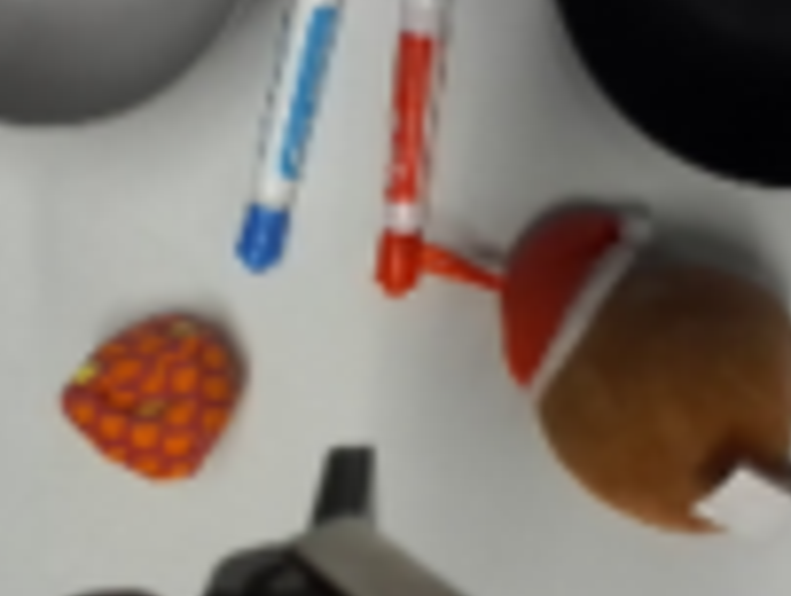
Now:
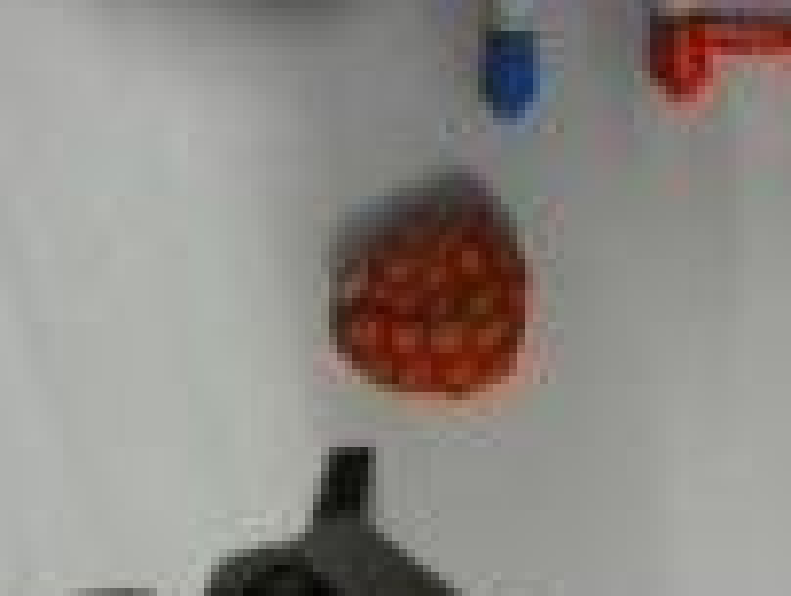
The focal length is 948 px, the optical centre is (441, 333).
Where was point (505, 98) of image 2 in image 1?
[253, 257]
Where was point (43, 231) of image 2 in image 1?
out of view
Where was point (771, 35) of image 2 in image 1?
[468, 270]
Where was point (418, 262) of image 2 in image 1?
[142, 368]
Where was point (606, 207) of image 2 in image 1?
[327, 358]
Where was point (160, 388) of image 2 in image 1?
out of view
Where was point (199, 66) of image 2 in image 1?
[23, 159]
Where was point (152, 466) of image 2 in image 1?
out of view
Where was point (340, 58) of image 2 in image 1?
[137, 185]
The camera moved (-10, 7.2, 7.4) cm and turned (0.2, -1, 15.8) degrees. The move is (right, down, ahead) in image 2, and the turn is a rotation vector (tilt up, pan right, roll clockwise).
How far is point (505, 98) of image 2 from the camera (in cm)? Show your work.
Same point in image 1: (253, 257)
Lens distortion: small
Without the rotation = (253, 257) rotated by (-0.2, 1, -15.8) degrees = (257, 312)
Disparity in x = 257 - 505 = -248 px
Pixels from centre = 257 - 441 = -184 px
Depth = (focal length * move right - pixels from centre * move ahead) / disparity = (948 * (-10) - (-184) * 7.4) / (-248) = (-9480 - (-1361.6)) / (-248) = -8118.4 / (-248) = 32.7 cm
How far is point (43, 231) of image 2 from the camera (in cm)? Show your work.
Same point in image 1: out of view, so can't triangulate
Depth ≈ 35.8 cm
